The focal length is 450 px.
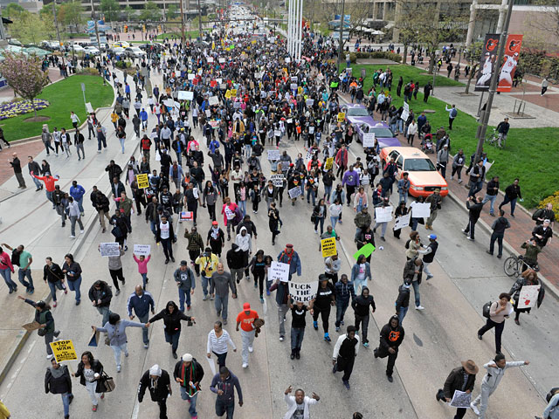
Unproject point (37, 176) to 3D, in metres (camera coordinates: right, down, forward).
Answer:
(-9.03, -1.23, 16.77)

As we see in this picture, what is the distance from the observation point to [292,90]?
31.7 metres

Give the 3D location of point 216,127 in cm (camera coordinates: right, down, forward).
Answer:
(-323, -420, 2283)

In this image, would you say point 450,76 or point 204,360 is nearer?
point 204,360

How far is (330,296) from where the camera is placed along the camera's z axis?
364 inches

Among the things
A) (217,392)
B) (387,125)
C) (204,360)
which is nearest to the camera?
(217,392)

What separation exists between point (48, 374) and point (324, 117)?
20.9 metres

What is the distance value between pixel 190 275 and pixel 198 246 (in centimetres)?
179

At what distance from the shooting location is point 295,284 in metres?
9.10

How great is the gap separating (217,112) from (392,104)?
1432 cm

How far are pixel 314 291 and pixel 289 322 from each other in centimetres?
164

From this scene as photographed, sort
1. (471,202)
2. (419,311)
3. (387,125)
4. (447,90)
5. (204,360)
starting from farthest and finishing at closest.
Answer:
(447,90)
(387,125)
(471,202)
(419,311)
(204,360)

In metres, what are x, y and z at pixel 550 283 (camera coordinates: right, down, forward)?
(7.39, 2.01, 12.21)

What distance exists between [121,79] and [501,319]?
4648cm

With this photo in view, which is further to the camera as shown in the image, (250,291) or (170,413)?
(250,291)

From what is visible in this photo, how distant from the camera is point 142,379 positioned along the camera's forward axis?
7.23 metres

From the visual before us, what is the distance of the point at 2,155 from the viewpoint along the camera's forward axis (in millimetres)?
23297

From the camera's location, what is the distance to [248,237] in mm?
11594

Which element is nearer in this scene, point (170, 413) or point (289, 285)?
point (170, 413)

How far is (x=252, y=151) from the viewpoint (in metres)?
20.1

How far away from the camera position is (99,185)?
1892 cm

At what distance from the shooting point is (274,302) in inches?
440

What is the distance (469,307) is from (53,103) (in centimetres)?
3441
